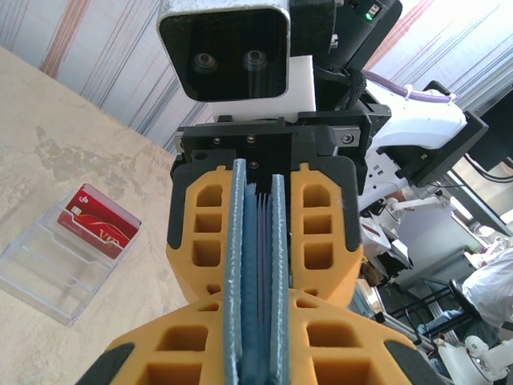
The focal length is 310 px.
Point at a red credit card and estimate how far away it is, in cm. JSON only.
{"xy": [93, 216], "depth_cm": 39.1}
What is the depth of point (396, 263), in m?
2.093
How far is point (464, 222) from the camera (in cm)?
307.9
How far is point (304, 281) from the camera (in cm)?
10.6
